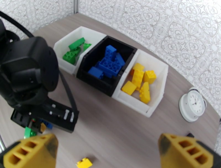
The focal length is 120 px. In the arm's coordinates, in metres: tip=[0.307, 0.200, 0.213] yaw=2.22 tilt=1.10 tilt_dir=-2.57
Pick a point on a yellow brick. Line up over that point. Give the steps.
Yellow brick: pixel (84, 163)
Where the gripper would land: (100, 151)
Error right in the picture: about -0.037 m
Error up in the picture: about -0.032 m
Picture right, in the arm's axes = (cos(yaw), sin(yaw)) = (cos(2.22), sin(2.22)) = (-0.605, 0.797)
Picture up, in the arm's axes = (-sin(yaw), cos(yaw)) = (-0.797, -0.605)
Move = error right * picture right + error up * picture up = -0.037 * (-0.605, 0.797) + (-0.032) * (-0.797, -0.605) = (0.048, -0.010) m
Goal = tip + move = (0.307, 0.200) + (0.048, -0.010) = (0.355, 0.190) m
Distance to move = sqrt(0.048^2 + (-0.010)^2) = 0.049 m
Lined up before the move (within 0.02 m)? 0.049 >= 0.02, so no
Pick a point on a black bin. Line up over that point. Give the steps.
Black bin: pixel (95, 81)
Where the gripper would land: (100, 151)
Error right in the picture: about -0.020 m
Error up in the picture: about 0.181 m
Picture right, in the arm's axes = (cos(yaw), sin(yaw)) = (cos(2.22), sin(2.22)) = (-0.605, 0.797)
Picture up, in the arm's axes = (-sin(yaw), cos(yaw)) = (-0.797, -0.605)
Move = error right * picture right + error up * picture up = -0.020 * (-0.605, 0.797) + 0.181 * (-0.797, -0.605) = (-0.132, -0.125) m
Goal = tip + move = (0.307, 0.200) + (-0.132, -0.125) = (0.175, 0.075) m
Distance to move = sqrt((-0.132)^2 + (-0.125)^2) = 0.182 m
Lined up before the move (within 0.02 m)? 0.182 >= 0.02, so no
